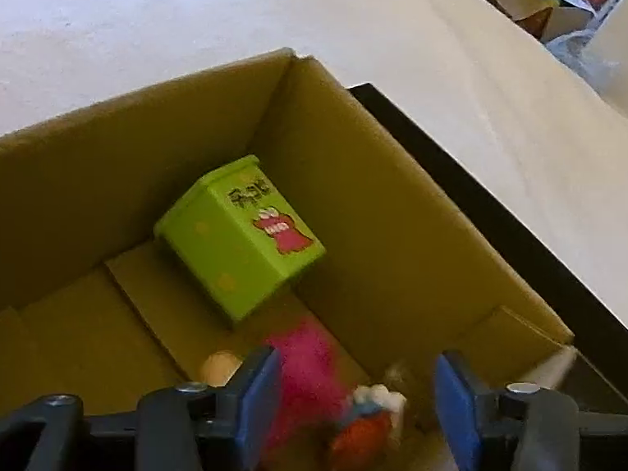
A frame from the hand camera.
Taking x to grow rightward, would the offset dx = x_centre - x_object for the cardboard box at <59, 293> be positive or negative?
Positive.
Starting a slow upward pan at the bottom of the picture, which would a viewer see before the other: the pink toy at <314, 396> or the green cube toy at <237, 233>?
The pink toy.
